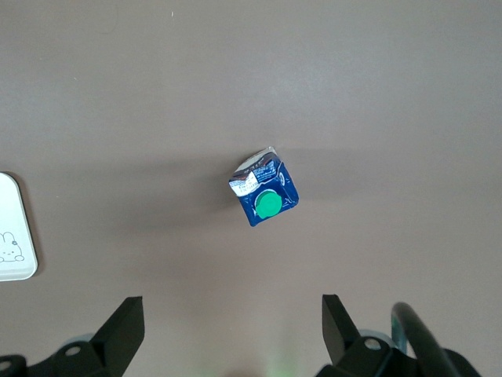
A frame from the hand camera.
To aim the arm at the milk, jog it 29 mm to the right and 26 mm up.
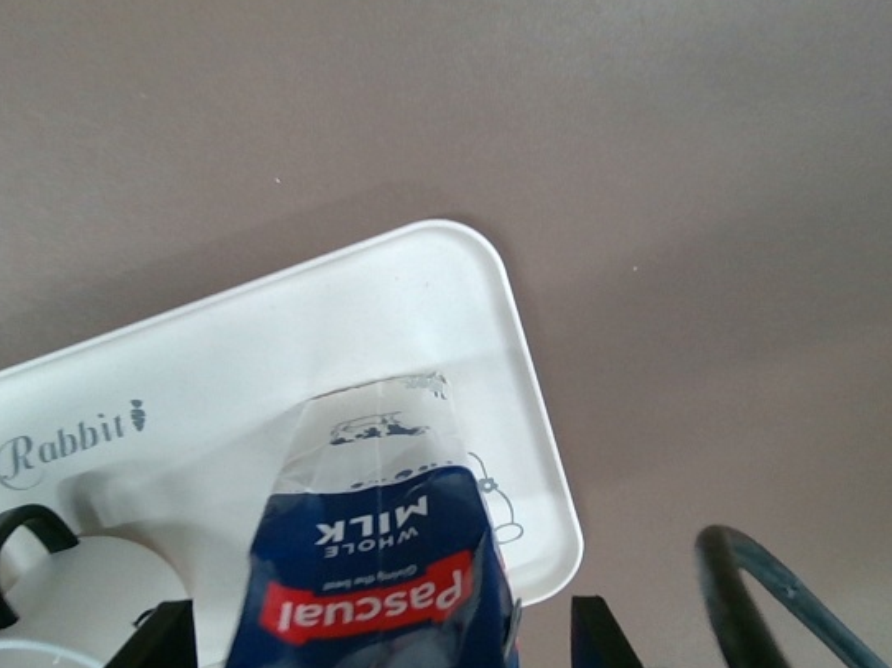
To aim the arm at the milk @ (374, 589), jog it 2 mm to the left and 8 mm up.
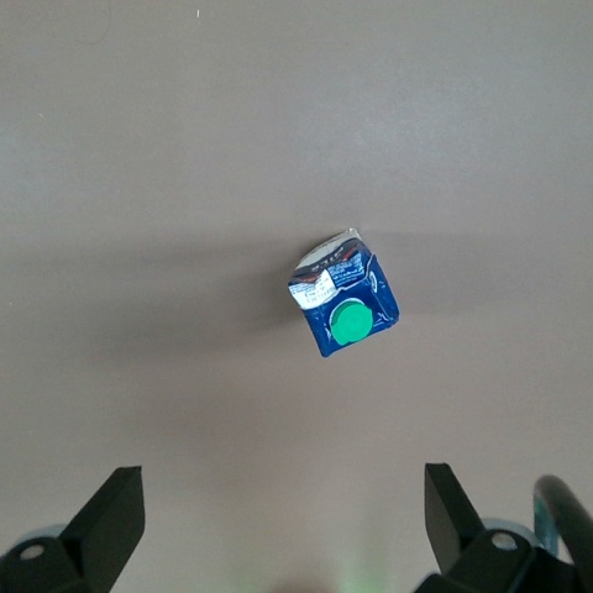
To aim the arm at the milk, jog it 33 mm to the right and 28 mm up.
